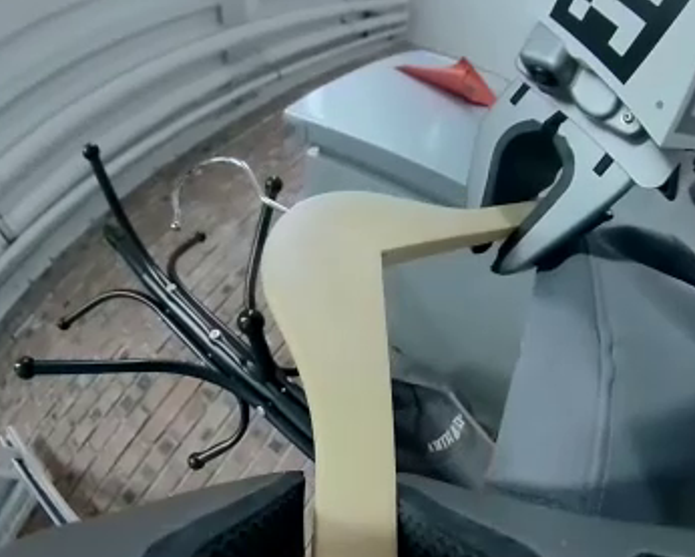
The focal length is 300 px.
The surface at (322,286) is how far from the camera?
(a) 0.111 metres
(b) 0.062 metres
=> a
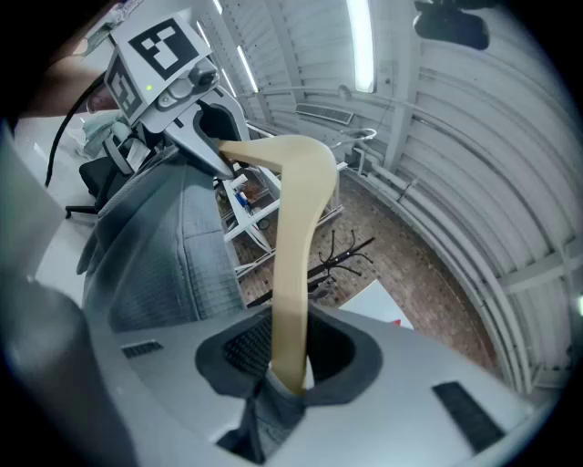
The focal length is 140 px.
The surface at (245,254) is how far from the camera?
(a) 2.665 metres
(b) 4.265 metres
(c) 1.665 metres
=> c
